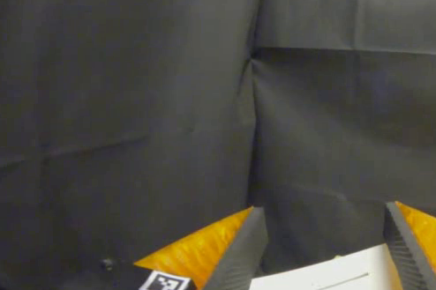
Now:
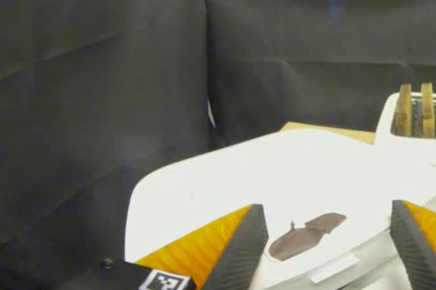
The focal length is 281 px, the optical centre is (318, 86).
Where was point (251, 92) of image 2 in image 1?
[298, 220]
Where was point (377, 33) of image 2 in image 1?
out of view
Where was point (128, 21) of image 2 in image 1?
[158, 121]
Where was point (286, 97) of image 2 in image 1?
[338, 232]
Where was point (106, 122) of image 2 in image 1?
[123, 230]
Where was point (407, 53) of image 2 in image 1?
out of view
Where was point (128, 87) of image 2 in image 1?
[152, 197]
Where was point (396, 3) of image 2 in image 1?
out of view
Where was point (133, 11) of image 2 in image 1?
[166, 109]
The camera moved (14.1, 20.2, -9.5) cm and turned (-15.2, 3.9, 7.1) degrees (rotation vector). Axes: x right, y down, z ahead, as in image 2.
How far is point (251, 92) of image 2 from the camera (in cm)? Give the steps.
Match in image 1: (298, 220)
Lens distortion: too large to triangulate
Depth ≈ 90.7 cm
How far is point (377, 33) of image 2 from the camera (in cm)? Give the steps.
Match in image 1: out of view, so can't triangulate
Depth ≈ 70.1 cm
